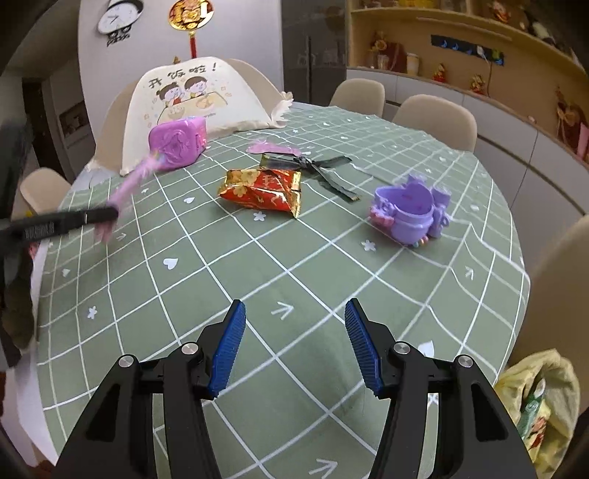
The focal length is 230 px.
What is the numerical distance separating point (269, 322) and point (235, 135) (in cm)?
44.4

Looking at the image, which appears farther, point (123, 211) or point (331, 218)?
point (123, 211)

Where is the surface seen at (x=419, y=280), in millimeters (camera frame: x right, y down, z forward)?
(102, 27, 166)

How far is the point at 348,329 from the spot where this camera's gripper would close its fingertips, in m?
0.033

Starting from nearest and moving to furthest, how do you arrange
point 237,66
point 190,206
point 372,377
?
point 372,377 → point 190,206 → point 237,66

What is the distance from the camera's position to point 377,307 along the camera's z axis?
0.152 meters

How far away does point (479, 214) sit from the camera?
0.236 m

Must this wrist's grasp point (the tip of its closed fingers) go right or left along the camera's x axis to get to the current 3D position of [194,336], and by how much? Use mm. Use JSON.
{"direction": "left", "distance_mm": 71}

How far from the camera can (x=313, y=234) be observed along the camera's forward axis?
209 mm

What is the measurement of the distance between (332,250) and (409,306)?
8.0 centimetres

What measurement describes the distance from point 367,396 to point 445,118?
980 mm

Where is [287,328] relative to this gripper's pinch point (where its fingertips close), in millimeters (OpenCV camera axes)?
(-6, 16, 15)

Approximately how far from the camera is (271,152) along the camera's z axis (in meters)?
0.354

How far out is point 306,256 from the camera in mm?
190

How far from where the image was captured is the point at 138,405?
47mm

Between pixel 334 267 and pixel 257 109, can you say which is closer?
pixel 334 267

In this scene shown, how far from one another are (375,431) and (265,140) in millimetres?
447

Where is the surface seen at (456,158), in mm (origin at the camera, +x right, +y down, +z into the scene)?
(363, -201, 390)

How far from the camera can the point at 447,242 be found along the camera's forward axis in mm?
196

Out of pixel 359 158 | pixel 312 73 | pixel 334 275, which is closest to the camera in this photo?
pixel 334 275

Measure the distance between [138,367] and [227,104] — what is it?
0.535 metres

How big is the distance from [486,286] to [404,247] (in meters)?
0.096

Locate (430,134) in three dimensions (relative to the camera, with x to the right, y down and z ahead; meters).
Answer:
(0.547, -0.458, 0.717)

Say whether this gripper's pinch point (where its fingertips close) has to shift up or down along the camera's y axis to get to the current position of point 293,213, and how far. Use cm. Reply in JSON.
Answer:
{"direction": "up", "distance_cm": 7.1}

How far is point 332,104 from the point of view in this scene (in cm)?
116.0

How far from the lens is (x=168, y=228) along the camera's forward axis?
22.2 cm

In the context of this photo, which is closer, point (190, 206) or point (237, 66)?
point (190, 206)
